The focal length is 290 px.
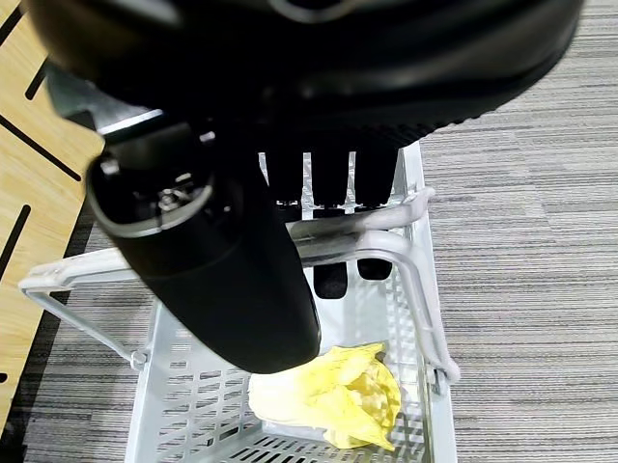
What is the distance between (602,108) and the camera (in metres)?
0.766

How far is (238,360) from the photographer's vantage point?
0.091 m

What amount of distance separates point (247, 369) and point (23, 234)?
72.5cm

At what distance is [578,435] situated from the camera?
47.2 cm

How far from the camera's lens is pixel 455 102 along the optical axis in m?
0.054

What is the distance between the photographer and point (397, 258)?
0.109m

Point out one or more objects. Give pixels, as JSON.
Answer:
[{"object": "basket", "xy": [425, 319]}]

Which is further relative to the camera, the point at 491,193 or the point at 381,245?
the point at 491,193

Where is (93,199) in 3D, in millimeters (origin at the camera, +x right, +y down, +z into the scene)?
(-46, -9, 62)

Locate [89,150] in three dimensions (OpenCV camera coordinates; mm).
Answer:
(-564, -233, 753)

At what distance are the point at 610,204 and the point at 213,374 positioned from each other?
0.879 meters

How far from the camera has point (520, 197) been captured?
68.1cm

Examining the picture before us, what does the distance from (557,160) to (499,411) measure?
0.605 meters

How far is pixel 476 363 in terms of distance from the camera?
539mm

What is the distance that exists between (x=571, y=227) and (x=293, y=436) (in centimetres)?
70.9

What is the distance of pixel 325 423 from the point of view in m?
0.309

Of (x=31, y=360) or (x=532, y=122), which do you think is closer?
(x=31, y=360)

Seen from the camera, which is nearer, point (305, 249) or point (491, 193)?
point (305, 249)
